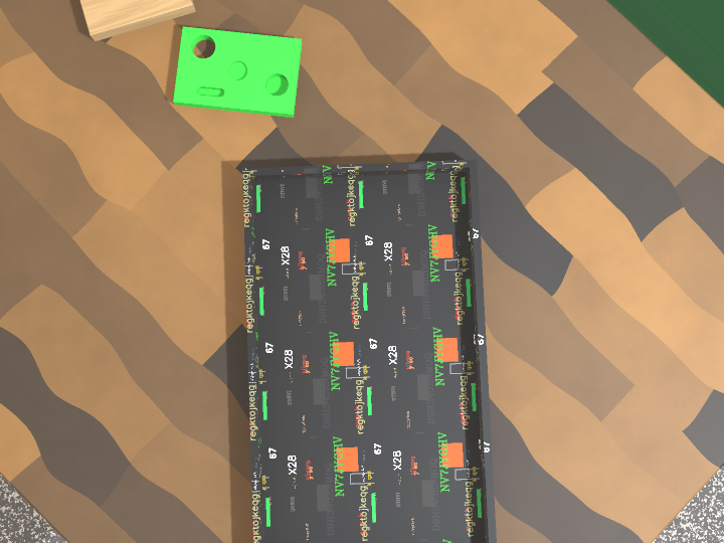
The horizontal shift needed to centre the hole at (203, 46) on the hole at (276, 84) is 6.6 centimetres.
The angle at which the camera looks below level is 85°.
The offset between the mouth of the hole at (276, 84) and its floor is 0.9 centimetres.
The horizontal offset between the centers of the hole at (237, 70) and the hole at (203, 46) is 3.4 centimetres.
